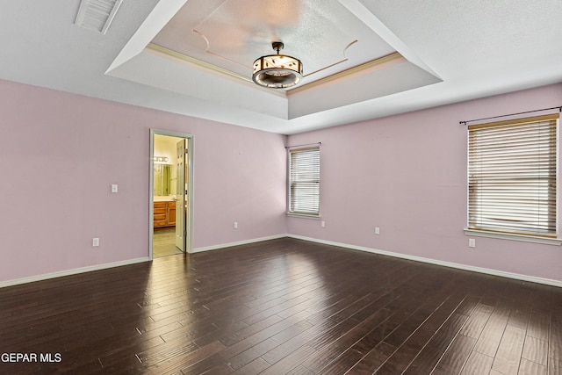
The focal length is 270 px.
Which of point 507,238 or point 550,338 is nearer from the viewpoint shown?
point 550,338

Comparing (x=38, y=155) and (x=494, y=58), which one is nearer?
(x=494, y=58)

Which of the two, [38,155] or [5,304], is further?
[38,155]

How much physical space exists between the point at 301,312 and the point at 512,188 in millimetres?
3314

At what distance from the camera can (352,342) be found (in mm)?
2109

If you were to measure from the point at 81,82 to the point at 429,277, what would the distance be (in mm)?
5168

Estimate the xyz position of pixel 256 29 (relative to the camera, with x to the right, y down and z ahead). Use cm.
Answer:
(-27, -175, 299)

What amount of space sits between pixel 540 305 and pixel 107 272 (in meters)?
5.22

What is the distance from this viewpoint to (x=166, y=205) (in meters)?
7.74

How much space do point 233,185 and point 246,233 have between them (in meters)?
1.07

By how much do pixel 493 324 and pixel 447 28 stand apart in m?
2.59

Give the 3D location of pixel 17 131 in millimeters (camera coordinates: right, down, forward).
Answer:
(-3281, -699, 3363)

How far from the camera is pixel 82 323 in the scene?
7.79ft

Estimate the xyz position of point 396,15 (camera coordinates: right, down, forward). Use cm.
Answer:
(89, -133, 208)

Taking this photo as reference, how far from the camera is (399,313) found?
2.62 m

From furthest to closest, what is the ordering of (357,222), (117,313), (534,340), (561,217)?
1. (357,222)
2. (561,217)
3. (117,313)
4. (534,340)

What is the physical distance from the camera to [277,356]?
1.94 meters

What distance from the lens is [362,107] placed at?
4.35 metres

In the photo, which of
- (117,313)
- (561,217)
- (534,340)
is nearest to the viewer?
(534,340)

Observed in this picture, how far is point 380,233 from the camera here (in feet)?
16.3

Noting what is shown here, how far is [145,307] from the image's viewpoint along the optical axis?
2.69 m

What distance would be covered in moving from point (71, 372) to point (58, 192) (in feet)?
9.04

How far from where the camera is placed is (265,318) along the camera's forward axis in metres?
2.50
